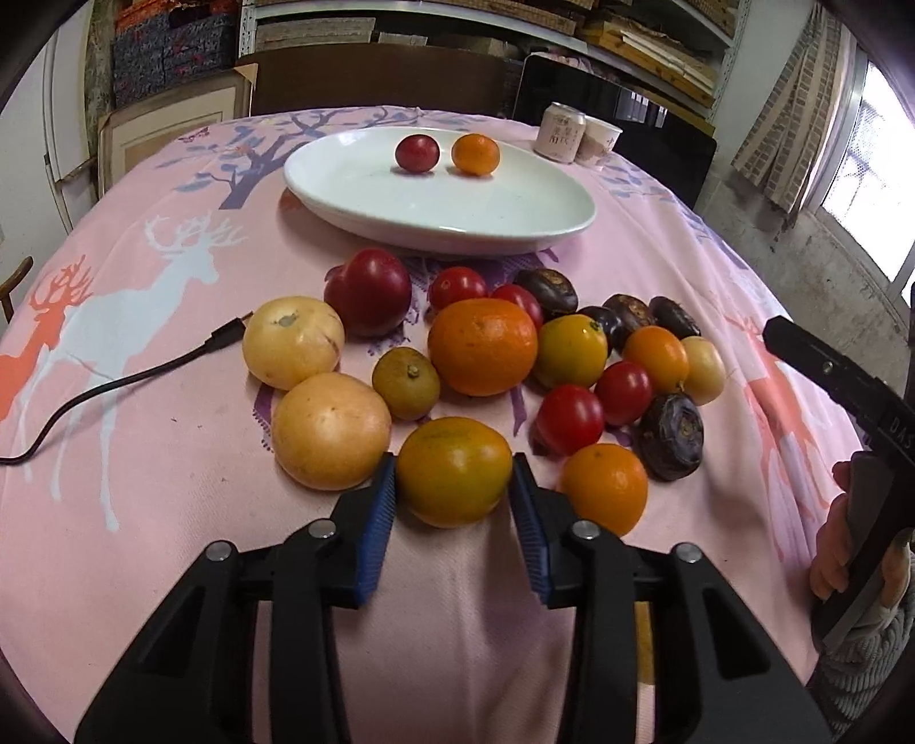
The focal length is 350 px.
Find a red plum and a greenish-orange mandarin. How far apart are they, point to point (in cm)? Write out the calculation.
Red plum: at (417, 152), depth ≈ 26.4 cm
Greenish-orange mandarin: at (454, 487), depth ≈ 10.1 cm
Offset in the image plane ≈ 23.3 cm
Depth offset = 26.4 - 10.1 = 16.3 cm
Distance = √(offset in the image plane² + depth offset²) = √(23.3² + 16.3²) = 28.4 cm
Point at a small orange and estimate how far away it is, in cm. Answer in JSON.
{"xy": [474, 154], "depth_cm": 27.8}
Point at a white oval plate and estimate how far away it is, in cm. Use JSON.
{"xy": [354, 189], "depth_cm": 25.1}
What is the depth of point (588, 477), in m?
0.11
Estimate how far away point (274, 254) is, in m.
0.20
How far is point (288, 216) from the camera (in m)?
0.23
